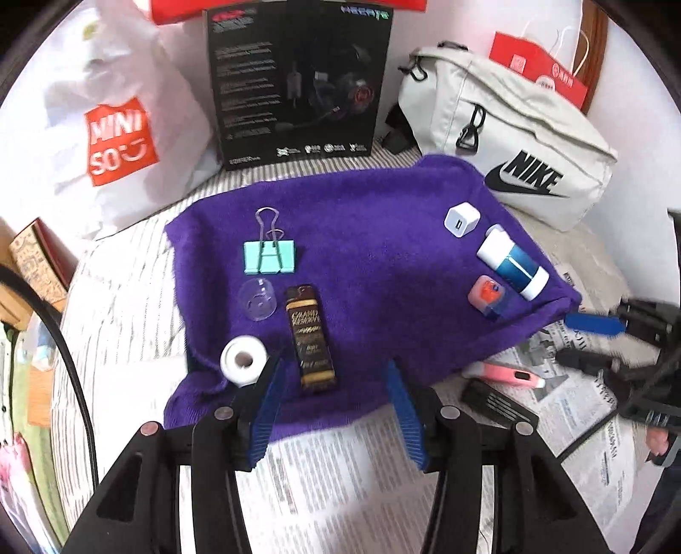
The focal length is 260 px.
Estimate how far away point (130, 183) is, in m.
0.194
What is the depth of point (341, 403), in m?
0.137
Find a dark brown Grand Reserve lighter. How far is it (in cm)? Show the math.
Pixel: (318, 373)
Edge pixels: (294, 341), (324, 335)
Apparent size = sqrt((324 - 294)**2 + (341 - 335)**2) = 31 px
Physical size ~ 2.1 cm
Depth = focal length * physical size / apparent size = 260 * 2.1 / 31 = 17.6 cm
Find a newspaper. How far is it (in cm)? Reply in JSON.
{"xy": [344, 489], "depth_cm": 13.5}
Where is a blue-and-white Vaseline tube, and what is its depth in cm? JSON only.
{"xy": [500, 252], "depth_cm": 21.0}
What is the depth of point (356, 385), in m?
0.171
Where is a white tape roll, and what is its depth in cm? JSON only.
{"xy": [244, 354], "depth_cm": 14.9}
